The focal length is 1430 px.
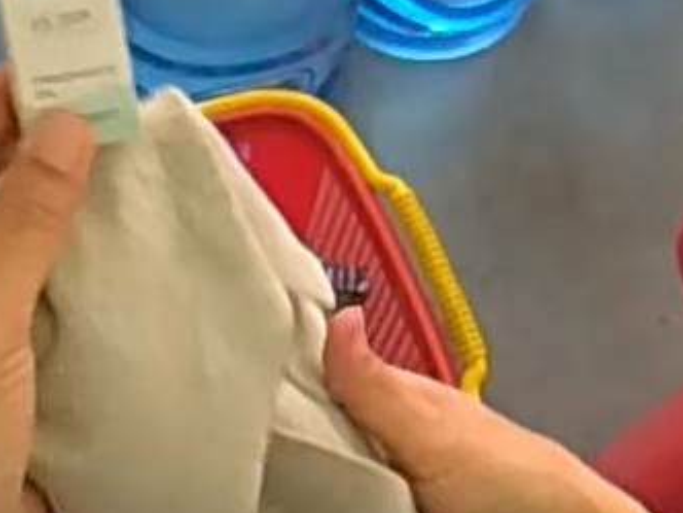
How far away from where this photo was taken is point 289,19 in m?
1.326

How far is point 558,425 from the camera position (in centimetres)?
151.7

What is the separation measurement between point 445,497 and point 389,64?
1.149 metres

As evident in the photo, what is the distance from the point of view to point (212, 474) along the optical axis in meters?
0.388

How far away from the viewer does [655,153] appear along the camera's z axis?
1.667 meters

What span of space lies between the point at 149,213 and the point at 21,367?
0.172 feet

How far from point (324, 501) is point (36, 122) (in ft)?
0.520

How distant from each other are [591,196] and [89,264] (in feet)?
4.380

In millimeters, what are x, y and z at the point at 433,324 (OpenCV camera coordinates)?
(51, 37, 810)

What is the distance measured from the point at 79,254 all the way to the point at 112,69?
0.046 m

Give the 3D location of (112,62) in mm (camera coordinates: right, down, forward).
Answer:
(-56, -47, 345)

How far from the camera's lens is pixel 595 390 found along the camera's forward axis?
5.066 feet

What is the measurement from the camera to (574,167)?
1639mm

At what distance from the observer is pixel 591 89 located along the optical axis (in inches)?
65.15

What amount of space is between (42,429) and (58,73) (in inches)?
3.48

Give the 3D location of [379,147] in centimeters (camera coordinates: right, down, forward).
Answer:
(4.1, -12.0, 156.2)

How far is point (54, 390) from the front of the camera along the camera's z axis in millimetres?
354

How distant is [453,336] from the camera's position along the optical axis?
2.642 ft
